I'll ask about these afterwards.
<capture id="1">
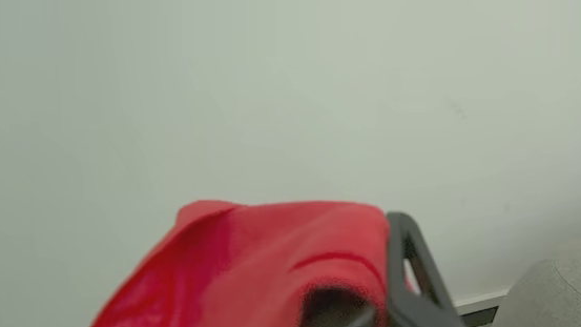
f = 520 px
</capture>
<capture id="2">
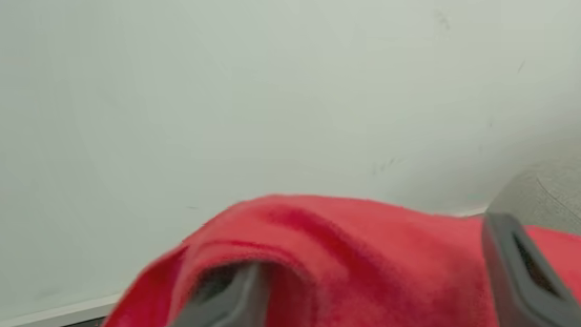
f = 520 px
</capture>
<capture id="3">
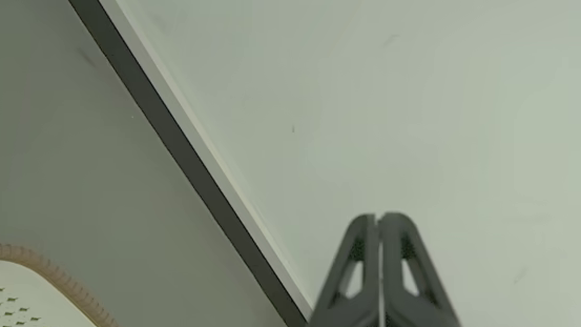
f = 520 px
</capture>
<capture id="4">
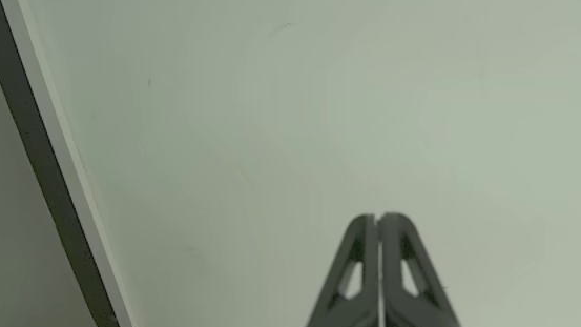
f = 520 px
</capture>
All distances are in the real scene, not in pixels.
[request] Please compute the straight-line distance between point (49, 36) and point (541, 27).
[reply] approximately 23.7 inches
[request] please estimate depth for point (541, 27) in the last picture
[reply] approximately 22.5 inches
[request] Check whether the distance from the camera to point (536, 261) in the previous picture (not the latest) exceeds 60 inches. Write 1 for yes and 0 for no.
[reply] 0
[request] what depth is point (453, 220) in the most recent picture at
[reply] approximately 28.3 inches
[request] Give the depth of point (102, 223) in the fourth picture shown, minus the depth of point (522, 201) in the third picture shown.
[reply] 5.1 inches
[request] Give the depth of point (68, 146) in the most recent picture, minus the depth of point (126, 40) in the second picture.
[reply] 6.3 inches
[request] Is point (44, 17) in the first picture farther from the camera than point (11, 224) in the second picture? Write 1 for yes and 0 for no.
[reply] 0
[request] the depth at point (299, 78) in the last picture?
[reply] approximately 25.8 inches
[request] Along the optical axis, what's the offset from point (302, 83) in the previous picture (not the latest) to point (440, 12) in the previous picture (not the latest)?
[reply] approximately -3.9 inches
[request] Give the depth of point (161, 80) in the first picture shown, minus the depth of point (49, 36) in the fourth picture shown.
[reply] -3.7 inches
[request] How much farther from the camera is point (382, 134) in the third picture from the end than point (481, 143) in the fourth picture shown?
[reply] 4.5 inches
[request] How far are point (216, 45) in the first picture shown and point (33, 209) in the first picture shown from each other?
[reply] approximately 10.9 inches
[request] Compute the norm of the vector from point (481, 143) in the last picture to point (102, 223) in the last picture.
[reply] approximately 22.9 inches
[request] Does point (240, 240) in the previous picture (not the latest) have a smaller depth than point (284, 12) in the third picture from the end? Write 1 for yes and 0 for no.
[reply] 0
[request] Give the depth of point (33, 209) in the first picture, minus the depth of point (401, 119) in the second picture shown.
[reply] -6.1 inches
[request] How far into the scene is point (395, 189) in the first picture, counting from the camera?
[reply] approximately 29.3 inches
